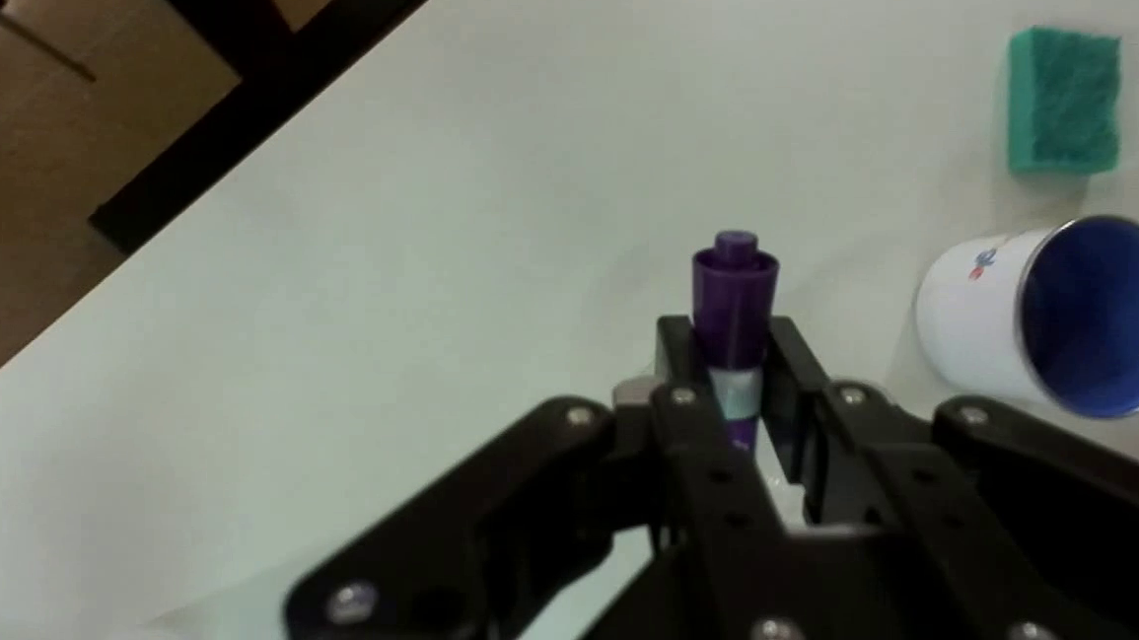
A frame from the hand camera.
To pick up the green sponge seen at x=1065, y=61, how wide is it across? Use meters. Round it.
Best guess: 0.07 m.
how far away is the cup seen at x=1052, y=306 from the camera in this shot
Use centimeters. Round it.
About 43 cm from the camera.
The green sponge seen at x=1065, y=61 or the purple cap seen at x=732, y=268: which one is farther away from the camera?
Looks like the green sponge.
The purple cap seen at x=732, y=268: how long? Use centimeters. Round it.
It's about 3 cm long.
